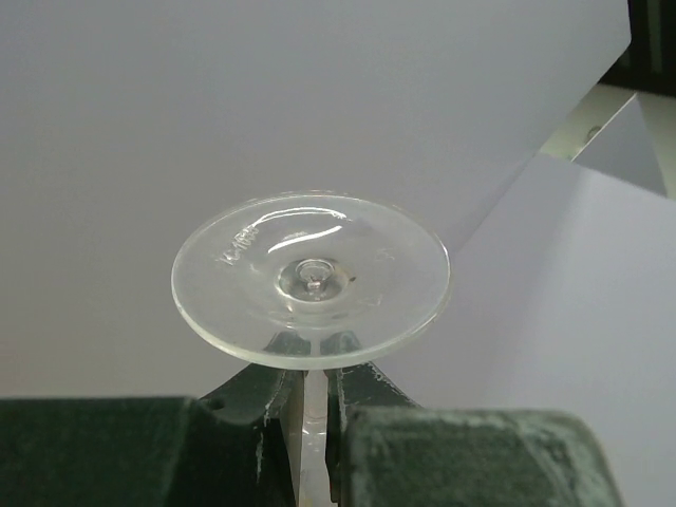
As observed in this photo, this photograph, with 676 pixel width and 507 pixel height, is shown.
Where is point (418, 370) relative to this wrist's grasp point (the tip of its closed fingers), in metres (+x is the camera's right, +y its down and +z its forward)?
(0.157, 0.198, 0.663)

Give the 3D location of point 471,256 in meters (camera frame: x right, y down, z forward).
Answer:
(0.263, -0.002, 0.844)

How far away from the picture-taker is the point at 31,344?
495mm

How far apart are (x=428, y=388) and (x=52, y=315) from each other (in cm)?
62.0

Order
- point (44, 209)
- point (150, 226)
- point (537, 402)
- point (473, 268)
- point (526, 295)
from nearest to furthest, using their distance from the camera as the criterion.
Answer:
point (44, 209) → point (150, 226) → point (537, 402) → point (526, 295) → point (473, 268)

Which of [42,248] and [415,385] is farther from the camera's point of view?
[415,385]

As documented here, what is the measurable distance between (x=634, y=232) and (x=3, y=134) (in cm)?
88.0

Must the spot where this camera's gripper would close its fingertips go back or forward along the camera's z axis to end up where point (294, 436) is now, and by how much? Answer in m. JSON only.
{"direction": "back", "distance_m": 0.076}

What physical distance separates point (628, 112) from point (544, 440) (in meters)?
1.282

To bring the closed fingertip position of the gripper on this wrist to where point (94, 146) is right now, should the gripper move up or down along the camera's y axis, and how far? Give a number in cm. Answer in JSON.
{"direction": "up", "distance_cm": 14.3}

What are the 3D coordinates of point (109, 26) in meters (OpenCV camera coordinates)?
(-0.225, -0.221, 0.390)

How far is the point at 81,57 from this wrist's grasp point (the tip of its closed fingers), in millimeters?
407

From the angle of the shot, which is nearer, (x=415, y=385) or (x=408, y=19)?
(x=408, y=19)

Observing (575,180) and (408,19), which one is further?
(575,180)

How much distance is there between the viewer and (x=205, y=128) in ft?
1.576

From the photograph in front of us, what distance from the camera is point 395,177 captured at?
26.28 inches

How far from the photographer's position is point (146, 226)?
19.76 inches

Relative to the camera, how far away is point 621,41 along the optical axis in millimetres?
834

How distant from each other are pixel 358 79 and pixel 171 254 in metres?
0.339

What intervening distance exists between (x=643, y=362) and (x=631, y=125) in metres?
0.731

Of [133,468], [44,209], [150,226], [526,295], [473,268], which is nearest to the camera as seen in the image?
[133,468]

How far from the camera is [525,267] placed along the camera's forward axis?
773mm

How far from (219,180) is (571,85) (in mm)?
720

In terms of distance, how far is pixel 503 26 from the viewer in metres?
0.635

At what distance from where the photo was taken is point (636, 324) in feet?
2.100

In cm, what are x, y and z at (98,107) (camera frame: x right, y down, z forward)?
(-25.1, -15.4, 41.7)

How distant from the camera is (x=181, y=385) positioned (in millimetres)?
646
